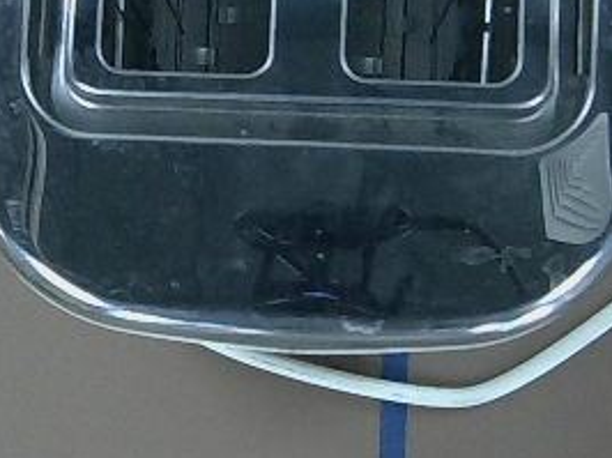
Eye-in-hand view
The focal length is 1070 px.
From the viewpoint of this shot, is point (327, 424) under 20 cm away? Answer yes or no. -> No.
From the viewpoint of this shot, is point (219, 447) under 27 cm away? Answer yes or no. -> No.
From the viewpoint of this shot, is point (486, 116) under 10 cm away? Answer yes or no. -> No.
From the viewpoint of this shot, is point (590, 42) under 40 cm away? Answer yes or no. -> Yes.
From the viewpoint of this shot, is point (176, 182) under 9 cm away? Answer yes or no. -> No.
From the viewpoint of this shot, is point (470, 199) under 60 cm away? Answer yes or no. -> Yes.
